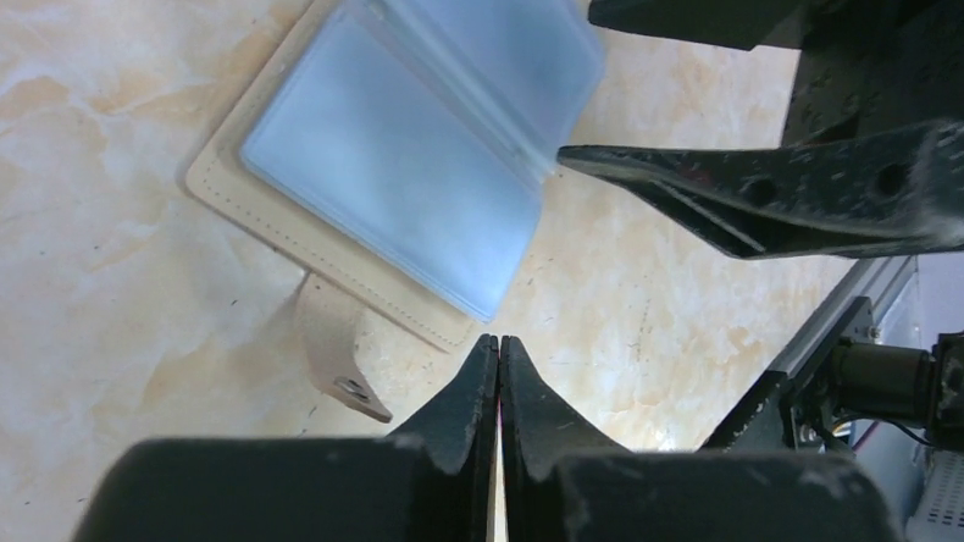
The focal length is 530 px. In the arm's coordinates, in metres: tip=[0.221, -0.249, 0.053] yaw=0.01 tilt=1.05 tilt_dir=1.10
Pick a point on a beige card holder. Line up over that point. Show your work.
Beige card holder: pixel (222, 183)
Going straight down, the gripper lands at: (419, 337)
Offset right in the picture ≈ -0.063 m
Offset up in the picture ≈ 0.046 m
Picture right, in the arm's axes = (cos(yaw), sin(yaw)) = (cos(0.01), sin(0.01)) = (1.000, 0.010)
Picture up, in the arm's axes = (-sin(yaw), cos(yaw)) = (-0.010, 1.000)
Move = offset right × picture right + offset up × picture up = -0.063 × (1.000, 0.010) + 0.046 × (-0.010, 1.000) = (-0.063, 0.045) m
Target = tip + move = (0.221, -0.249) + (-0.063, 0.045) = (0.158, -0.204) m
Distance to move = √((-0.063)² + 0.045²) = 0.077 m
Lined up before the move (within 0.02 m)? 0.077 ≥ 0.02, so no
